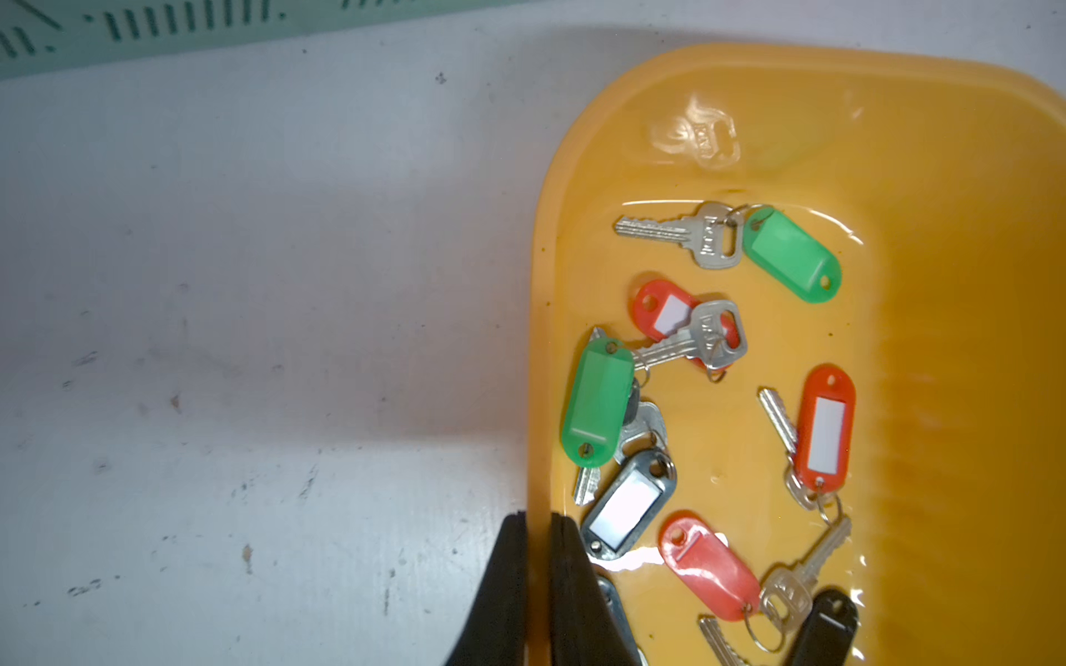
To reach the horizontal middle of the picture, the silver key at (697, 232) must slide left.
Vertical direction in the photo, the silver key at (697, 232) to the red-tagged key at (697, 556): down.
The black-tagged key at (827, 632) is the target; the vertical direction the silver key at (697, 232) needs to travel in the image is down.
